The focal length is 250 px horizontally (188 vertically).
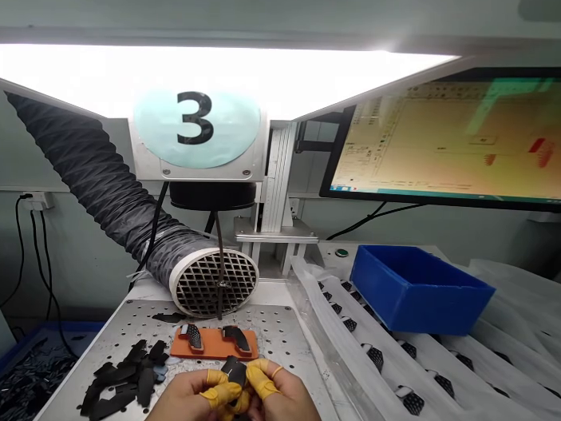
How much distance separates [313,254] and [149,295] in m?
0.478

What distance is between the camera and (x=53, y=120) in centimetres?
42.9

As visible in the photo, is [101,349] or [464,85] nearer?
[101,349]

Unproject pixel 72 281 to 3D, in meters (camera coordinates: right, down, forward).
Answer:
(-1.005, 0.450, 0.981)

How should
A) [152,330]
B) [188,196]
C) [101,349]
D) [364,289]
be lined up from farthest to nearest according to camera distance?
1. [364,289]
2. [152,330]
3. [101,349]
4. [188,196]

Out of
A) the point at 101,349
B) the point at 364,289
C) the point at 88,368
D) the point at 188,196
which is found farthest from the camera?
the point at 364,289

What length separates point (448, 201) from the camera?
577 mm

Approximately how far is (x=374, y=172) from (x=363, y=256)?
0.204 metres

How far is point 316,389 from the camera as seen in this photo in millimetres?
300

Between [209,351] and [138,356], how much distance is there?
9.8 centimetres

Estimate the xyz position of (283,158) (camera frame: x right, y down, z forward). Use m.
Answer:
(0.001, -0.129, 0.514)

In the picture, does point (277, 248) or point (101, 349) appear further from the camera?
point (277, 248)

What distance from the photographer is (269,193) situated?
1.741ft

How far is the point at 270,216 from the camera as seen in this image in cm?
55.3

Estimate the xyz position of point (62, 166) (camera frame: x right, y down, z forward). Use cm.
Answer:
(-45.5, -13.0, 44.9)

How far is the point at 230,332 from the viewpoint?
1.139 ft

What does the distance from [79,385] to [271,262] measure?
1.704 ft

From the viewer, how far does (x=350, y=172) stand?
1.712ft

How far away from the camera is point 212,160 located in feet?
0.592

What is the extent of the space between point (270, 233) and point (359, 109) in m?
0.324

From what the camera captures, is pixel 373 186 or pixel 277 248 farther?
pixel 277 248

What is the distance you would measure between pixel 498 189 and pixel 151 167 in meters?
0.603

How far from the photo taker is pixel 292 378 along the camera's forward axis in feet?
0.800
